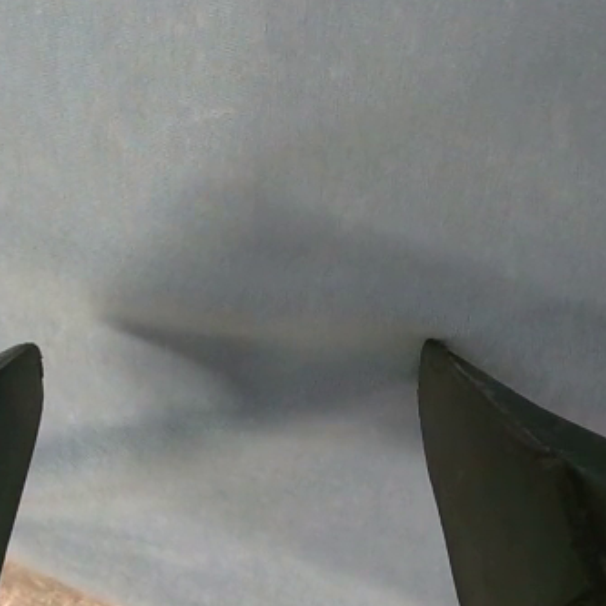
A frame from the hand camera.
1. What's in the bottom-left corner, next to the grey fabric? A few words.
A tan-brown surface
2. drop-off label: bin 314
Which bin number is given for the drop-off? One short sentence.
The drop-off is bin 314.
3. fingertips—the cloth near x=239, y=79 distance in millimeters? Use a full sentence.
The gap from the gripper tips to the cloth near x=239, y=79 is around 57 mm.
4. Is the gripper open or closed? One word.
Open
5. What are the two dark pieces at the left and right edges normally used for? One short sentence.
They are gripper fingers, used for grasping and holding objects.
